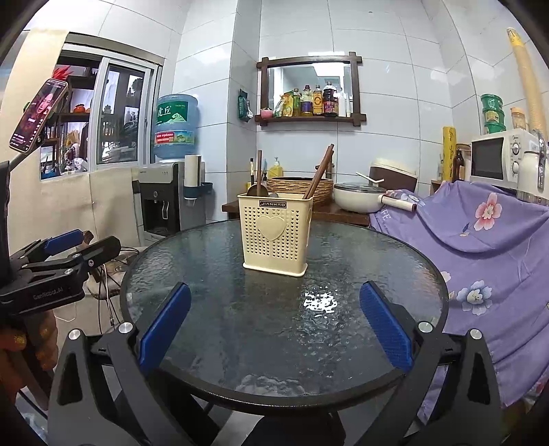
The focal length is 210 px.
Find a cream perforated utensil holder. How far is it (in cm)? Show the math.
Pixel: (275, 226)
Endpoints: (242, 235), (308, 235)
Apparent size = 308 − 242 = 66 px
Actual size ≈ 13.4 cm
Distance from the camera = focal length × actual size / apparent size = 210 × 13.4 / 66 = 42.6 cm
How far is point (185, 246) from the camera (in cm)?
55.8
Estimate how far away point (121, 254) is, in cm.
69.2
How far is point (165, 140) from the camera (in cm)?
100.1
